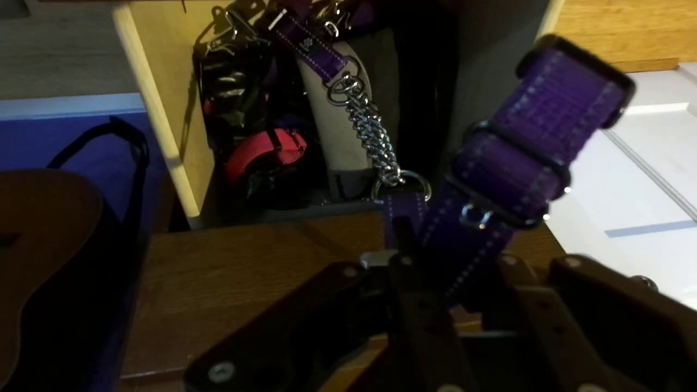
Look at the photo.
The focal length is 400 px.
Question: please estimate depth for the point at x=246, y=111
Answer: 42.5 centimeters

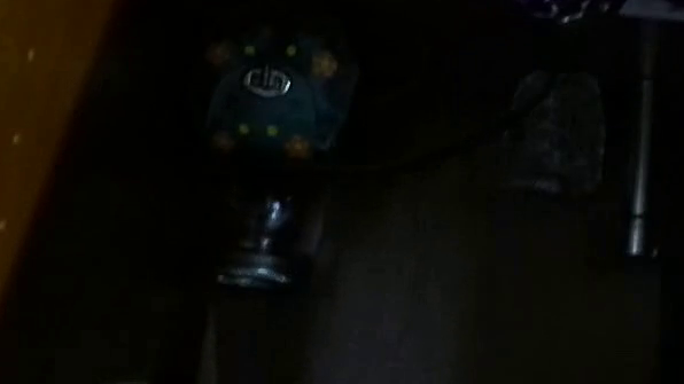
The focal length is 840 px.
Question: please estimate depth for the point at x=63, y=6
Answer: 32.9 centimeters

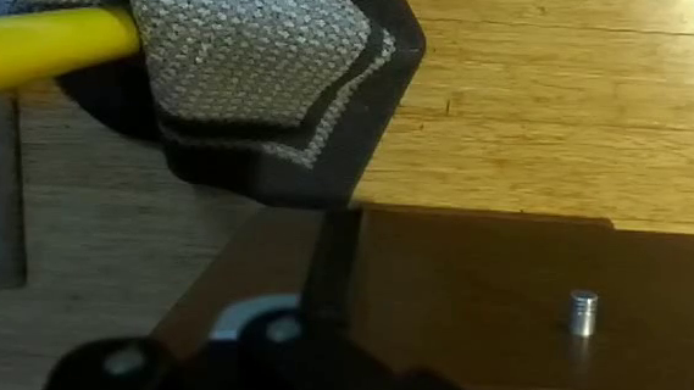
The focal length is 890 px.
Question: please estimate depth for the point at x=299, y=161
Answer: 130.0 centimeters

